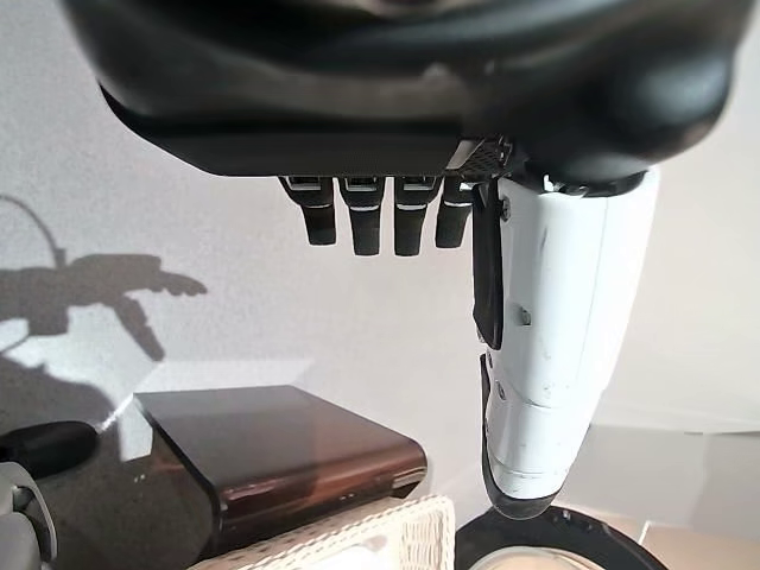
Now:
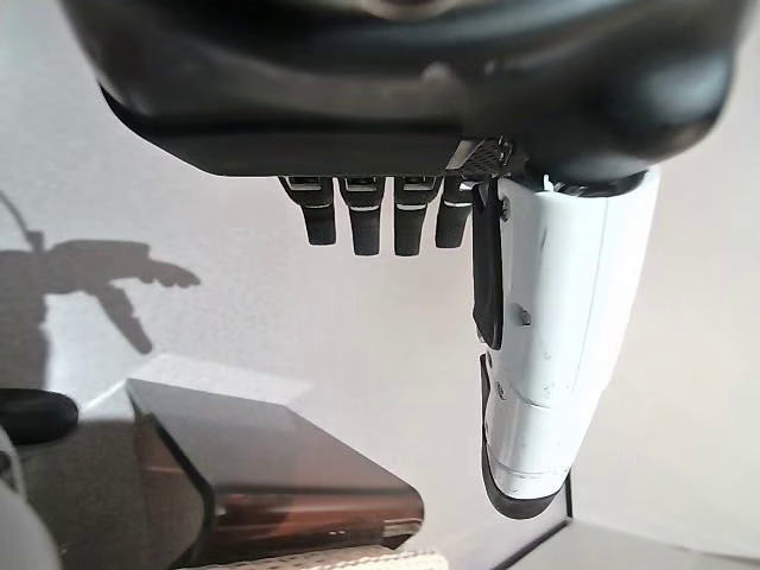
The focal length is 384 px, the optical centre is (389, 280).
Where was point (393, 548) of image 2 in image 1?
[403, 497]
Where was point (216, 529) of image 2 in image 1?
[224, 522]
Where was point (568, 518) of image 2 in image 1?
hidden
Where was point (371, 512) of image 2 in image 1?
[377, 472]
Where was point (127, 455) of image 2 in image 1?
[152, 461]
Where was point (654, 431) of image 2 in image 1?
[656, 333]
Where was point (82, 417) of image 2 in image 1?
[100, 437]
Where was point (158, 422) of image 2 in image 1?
[165, 432]
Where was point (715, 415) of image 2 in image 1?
[712, 307]
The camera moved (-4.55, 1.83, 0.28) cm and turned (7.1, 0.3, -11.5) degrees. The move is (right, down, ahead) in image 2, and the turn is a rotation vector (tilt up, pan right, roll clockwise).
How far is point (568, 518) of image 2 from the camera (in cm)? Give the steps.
In image 1: hidden, so can't triangulate
Depth ≈ 154.8 cm
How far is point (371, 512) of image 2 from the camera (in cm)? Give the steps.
In image 1: (377, 472)
Lens distortion: small
Corrected for the turn = (377, 472) rotated by (-7.1, -0.3, 11.5) degrees = (328, 528)
Shift in x = 328 - 371 = -43 px
Pixels from centre = 328 - 389 = -61 px
Depth = (focal length · move right - pixels from centre · move ahead) / shift = (384 · (-4.55) - (-61) · 0.28) / (-43) = (-1747.2 - (-17.08)) / (-43) = -1730.12 / (-43) = 40.2 cm
